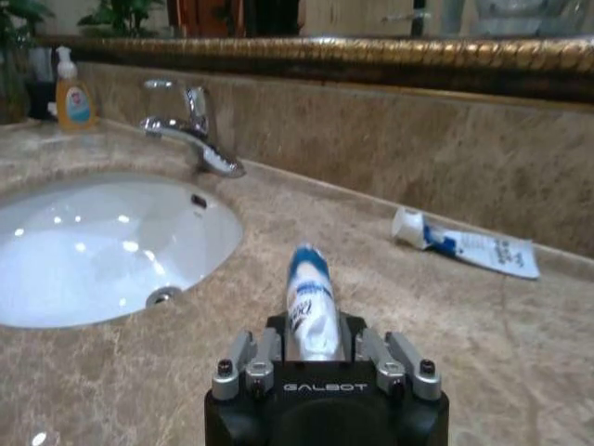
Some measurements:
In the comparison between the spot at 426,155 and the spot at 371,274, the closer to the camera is the spot at 371,274.
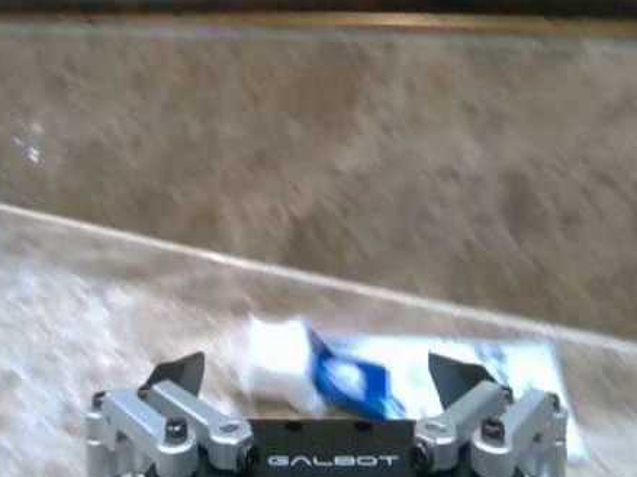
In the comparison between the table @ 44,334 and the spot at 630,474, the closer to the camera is the spot at 630,474.
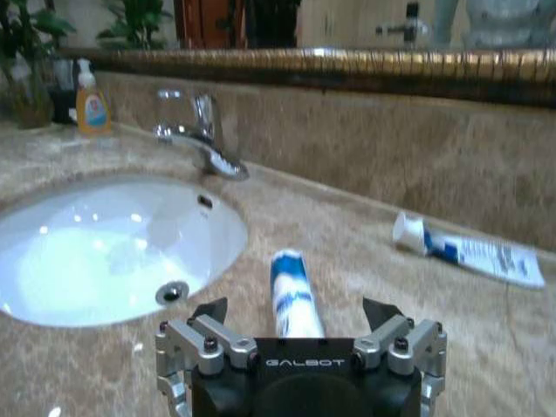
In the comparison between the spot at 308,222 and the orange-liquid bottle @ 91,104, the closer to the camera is the spot at 308,222.
